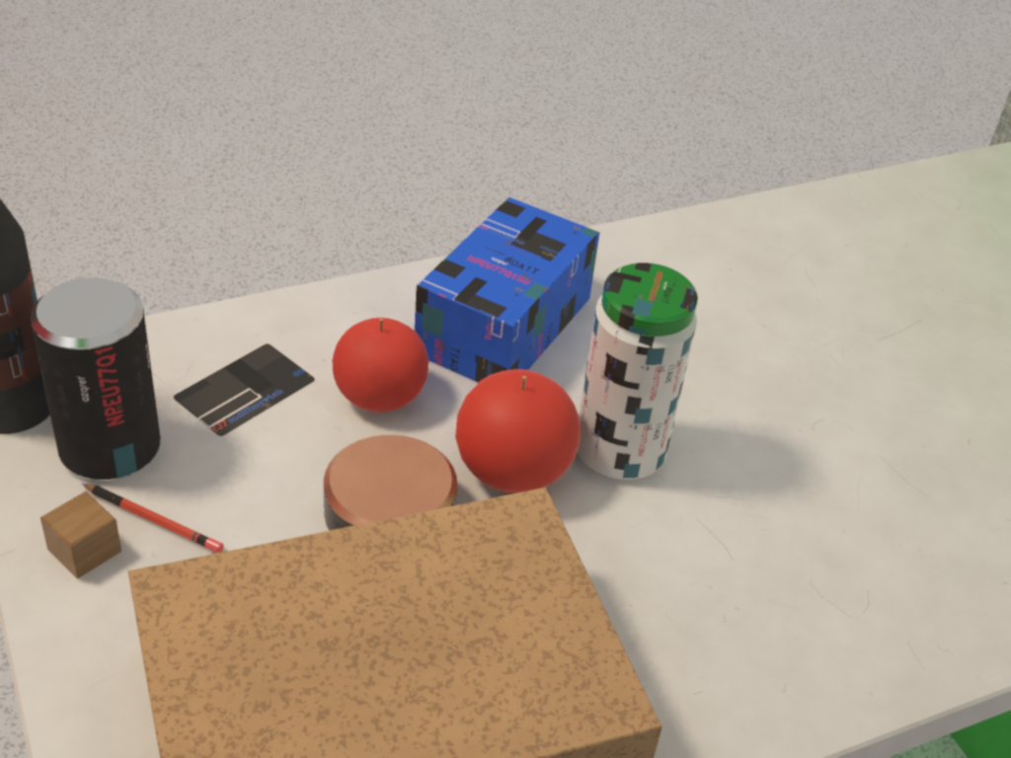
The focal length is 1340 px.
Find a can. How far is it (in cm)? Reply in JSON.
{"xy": [386, 481], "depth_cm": 84.5}
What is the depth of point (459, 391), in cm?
96.3
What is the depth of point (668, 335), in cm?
82.3
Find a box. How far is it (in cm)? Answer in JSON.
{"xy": [505, 291], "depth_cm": 94.6}
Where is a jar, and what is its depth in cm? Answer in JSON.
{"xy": [636, 369], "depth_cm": 83.7}
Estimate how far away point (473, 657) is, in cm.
70.6
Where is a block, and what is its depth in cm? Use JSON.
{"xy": [81, 534], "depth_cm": 79.8}
